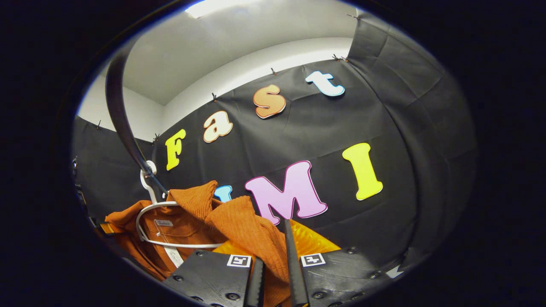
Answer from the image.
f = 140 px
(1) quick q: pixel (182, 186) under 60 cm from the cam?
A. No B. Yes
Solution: A
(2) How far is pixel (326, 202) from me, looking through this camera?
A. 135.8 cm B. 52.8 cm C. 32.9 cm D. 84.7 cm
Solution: B
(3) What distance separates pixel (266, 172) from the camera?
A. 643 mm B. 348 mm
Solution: A
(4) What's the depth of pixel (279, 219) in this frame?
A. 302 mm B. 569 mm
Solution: B
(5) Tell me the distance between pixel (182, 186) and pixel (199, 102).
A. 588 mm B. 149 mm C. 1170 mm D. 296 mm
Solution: C
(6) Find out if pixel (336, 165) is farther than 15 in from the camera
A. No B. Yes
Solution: B
